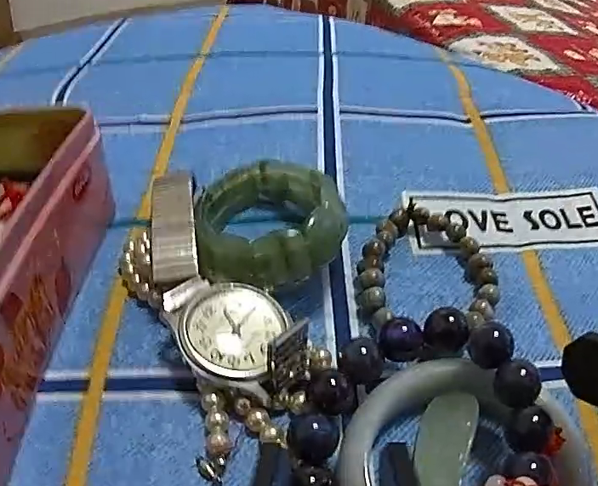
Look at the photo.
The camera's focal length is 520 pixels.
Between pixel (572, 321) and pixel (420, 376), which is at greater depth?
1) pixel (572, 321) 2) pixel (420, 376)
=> 1
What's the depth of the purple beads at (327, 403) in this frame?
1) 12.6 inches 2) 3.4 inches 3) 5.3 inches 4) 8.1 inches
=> 3
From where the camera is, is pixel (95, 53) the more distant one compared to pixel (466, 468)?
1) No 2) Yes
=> 2
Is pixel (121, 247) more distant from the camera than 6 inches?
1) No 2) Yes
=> 2
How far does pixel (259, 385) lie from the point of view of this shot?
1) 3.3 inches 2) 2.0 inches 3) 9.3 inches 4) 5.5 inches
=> 4
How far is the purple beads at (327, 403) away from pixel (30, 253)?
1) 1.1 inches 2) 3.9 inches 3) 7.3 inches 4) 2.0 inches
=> 2
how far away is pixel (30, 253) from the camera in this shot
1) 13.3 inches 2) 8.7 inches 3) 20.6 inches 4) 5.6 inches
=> 4
